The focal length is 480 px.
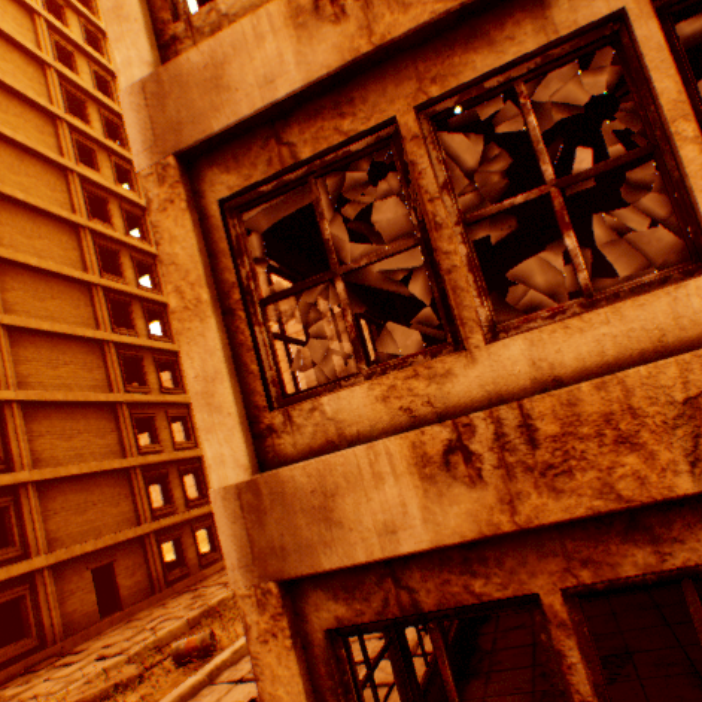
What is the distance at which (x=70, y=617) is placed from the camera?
17900 millimetres

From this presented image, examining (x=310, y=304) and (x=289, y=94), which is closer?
(x=289, y=94)

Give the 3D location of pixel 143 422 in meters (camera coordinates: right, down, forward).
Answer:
(-12.14, 4.40, 29.08)

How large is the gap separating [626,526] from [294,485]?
1937 mm

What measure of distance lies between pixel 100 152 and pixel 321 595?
3181 centimetres

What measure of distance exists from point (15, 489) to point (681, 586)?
21.3 m

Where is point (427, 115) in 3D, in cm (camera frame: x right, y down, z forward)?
(50, -148, 314)

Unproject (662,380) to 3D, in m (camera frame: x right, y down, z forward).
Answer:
(1.60, 0.16, 2.31)

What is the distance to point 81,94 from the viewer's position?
29.2 meters

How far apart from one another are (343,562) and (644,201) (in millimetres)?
7556

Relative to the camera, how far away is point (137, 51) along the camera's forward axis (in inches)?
151

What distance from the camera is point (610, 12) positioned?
2.74 m

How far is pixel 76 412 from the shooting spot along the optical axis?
2142cm

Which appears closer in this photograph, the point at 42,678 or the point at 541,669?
the point at 541,669

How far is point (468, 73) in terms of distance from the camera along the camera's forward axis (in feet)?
9.88

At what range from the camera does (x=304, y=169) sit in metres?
3.42

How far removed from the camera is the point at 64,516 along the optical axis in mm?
19193

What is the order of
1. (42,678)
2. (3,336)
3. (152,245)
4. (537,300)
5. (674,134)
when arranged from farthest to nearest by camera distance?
1. (152,245)
2. (3,336)
3. (42,678)
4. (537,300)
5. (674,134)

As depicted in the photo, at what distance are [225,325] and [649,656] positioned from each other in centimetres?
566

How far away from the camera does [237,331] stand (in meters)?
3.41

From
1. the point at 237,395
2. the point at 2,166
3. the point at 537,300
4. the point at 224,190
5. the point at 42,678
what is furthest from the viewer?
the point at 2,166

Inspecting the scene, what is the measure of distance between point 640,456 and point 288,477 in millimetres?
2027

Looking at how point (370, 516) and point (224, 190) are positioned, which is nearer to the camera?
point (370, 516)
